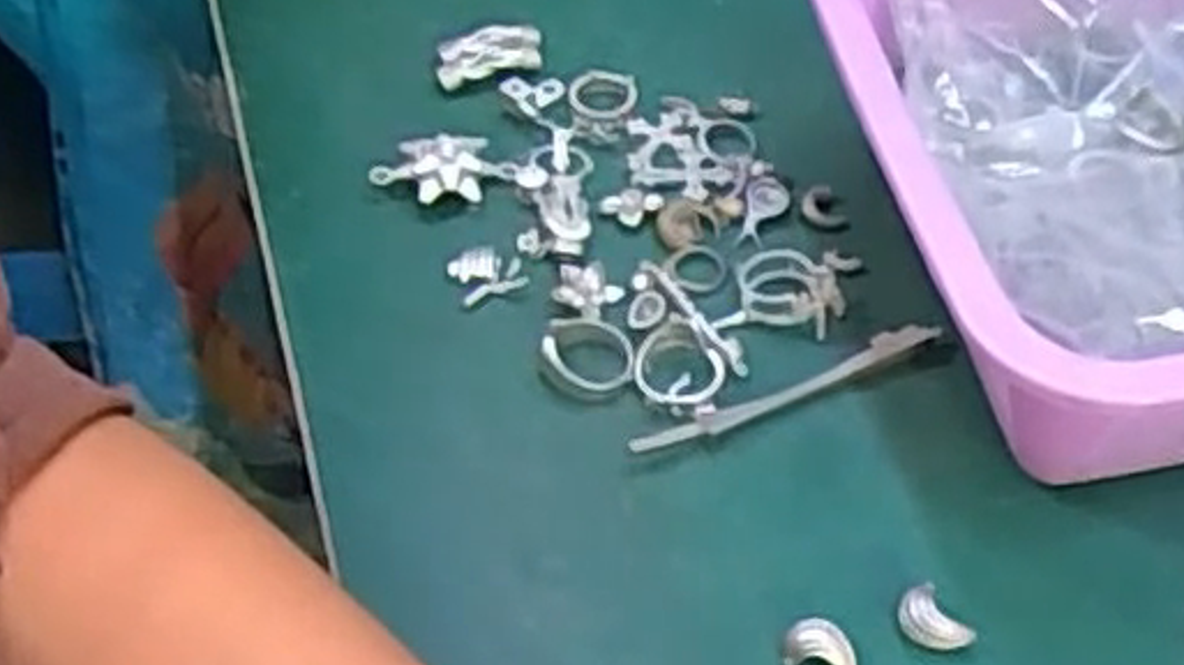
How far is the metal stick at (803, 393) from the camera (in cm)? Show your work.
Endpoints: (636, 456), (942, 326)
Physical size ≈ 9.7 cm
Size in pixels = √((942 − 636)² + (456 − 326)²) = 332 px
Focal length ≈ 1470 px
Distance from the camera = focal length × physical size ÷ size in pixels = 1470 × 9.7 ÷ 332 = 42.9 cm
